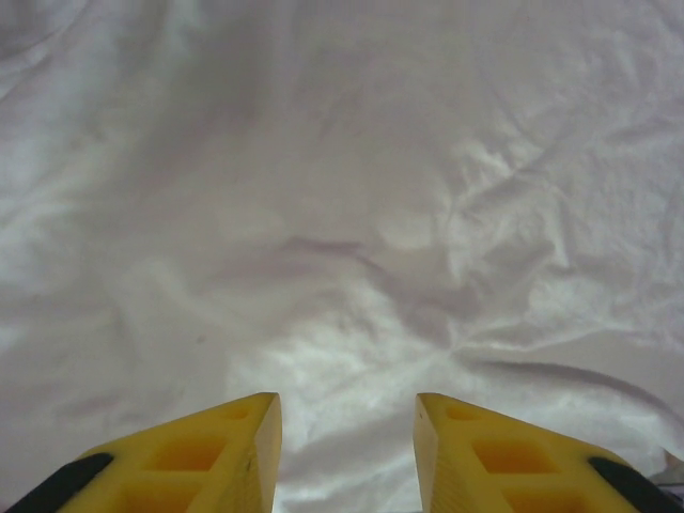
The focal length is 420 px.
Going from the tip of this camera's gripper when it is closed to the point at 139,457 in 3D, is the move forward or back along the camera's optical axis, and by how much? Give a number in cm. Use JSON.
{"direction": "back", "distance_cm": 3.1}

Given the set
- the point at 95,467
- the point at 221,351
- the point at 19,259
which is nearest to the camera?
the point at 95,467

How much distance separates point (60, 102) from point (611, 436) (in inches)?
19.73

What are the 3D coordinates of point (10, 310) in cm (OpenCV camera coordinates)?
(-13.8, 2.3, 17.2)

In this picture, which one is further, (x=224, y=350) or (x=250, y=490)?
(x=224, y=350)

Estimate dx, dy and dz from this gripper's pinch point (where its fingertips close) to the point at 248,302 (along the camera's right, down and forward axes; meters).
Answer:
(-0.049, -0.006, 0.120)

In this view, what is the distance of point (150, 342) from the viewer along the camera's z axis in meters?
0.20

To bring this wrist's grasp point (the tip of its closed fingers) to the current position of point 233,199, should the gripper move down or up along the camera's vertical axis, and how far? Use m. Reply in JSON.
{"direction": "up", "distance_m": 0.057}

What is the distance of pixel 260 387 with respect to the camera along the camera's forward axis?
0.23 m

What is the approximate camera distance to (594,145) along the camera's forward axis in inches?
11.34

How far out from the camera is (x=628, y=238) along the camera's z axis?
1.089 feet

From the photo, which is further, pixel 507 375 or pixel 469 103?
pixel 507 375

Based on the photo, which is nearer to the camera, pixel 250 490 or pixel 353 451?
pixel 250 490

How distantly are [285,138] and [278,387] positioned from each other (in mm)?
135

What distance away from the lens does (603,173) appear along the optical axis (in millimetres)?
299

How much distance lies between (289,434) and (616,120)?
11.89 inches

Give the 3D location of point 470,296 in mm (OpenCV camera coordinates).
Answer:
(85, 27, 277)

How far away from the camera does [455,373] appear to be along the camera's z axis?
28.9cm

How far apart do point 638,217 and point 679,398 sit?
0.24 metres

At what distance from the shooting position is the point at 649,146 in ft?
1.02

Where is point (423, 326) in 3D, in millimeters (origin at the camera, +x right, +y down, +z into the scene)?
(52, 45, 268)

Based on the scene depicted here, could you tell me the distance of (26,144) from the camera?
160mm

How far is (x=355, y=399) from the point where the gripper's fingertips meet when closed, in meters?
0.17

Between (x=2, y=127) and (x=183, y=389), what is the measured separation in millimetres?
137

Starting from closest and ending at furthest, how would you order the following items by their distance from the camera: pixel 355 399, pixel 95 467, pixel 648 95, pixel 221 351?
pixel 95 467
pixel 221 351
pixel 355 399
pixel 648 95

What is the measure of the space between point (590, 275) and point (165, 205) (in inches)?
12.08

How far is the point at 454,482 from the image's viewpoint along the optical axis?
0.06 m
